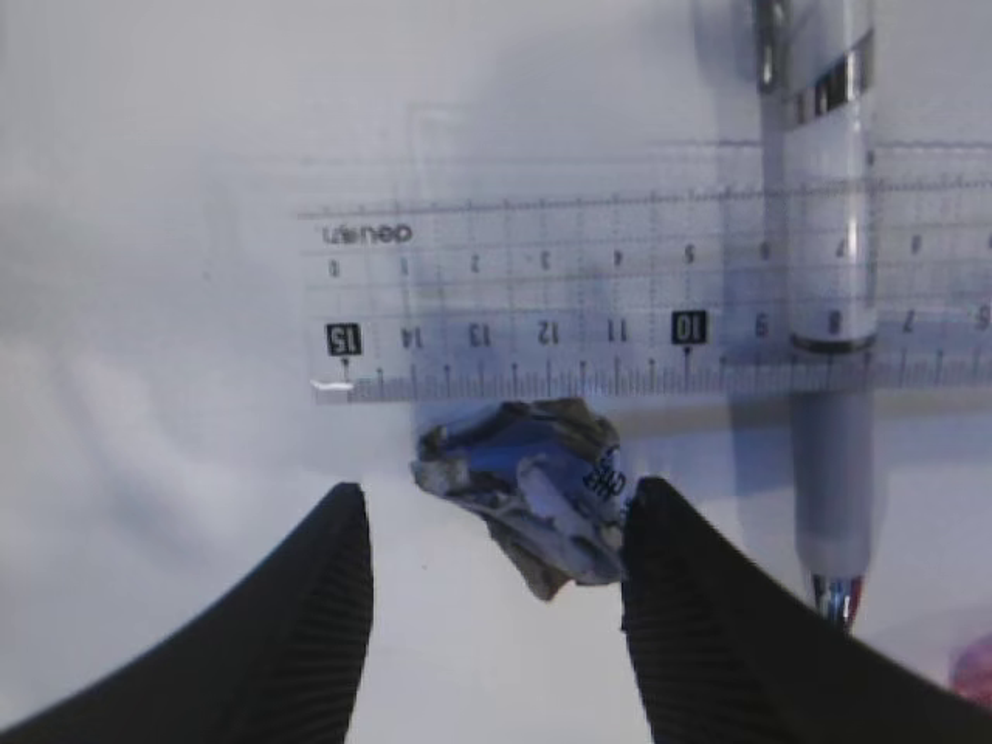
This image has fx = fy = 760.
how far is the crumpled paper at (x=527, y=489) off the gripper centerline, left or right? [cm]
Right 0.6 centimeters

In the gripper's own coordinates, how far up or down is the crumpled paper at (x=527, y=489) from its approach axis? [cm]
Up 0.4 centimeters

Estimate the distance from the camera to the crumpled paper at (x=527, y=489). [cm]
11.7 centimeters

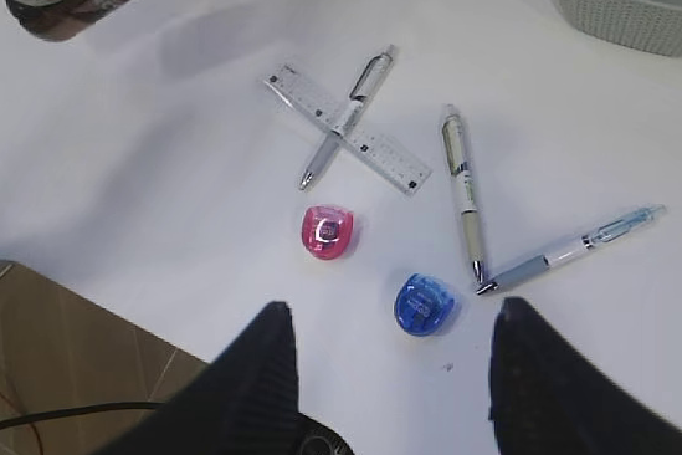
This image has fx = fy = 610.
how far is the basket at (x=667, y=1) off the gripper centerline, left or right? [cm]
Right 19.7 centimeters

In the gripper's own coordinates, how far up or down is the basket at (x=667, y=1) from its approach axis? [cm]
Up 1.5 centimeters

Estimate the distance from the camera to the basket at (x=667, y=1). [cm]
42.2 centimeters

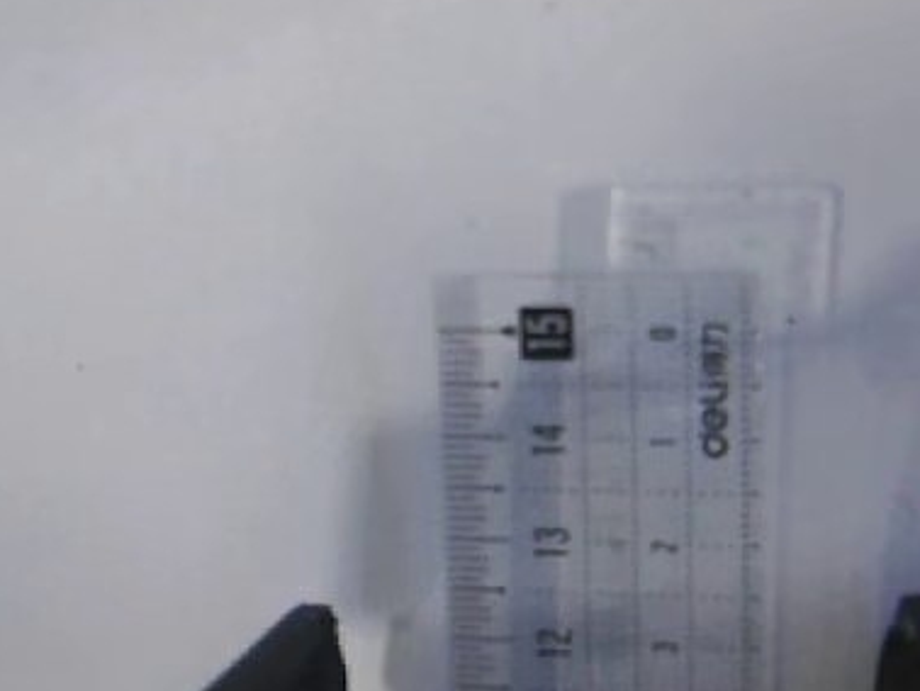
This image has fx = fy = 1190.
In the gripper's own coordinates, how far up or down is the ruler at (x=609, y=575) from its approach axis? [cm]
Up 0.9 centimeters

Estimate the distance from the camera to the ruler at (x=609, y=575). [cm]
11.5 centimeters

